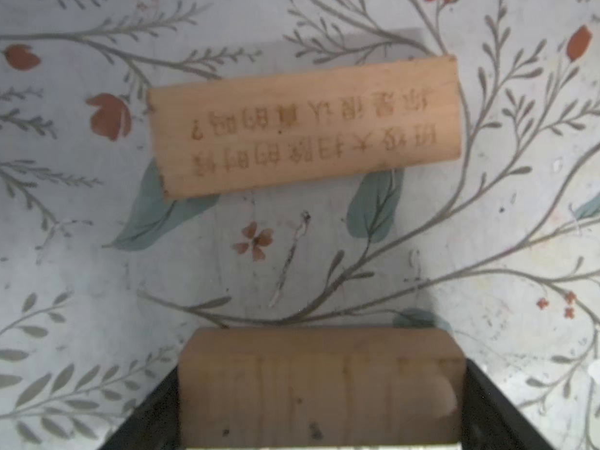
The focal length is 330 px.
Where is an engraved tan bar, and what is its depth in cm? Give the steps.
Location: (246, 133)
Opposite edges: (153, 144), (458, 108)
Apparent span = sqrt((458 - 153)**2 + (144 - 108)**2) = 307 px
Real span ~ 7.4 cm
Depth = focal length * real span / apparent span = 330 * 7.4 / 307 = 8.0 cm
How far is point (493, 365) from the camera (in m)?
0.109
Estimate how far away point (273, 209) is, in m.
0.095
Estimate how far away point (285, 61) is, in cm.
9.1
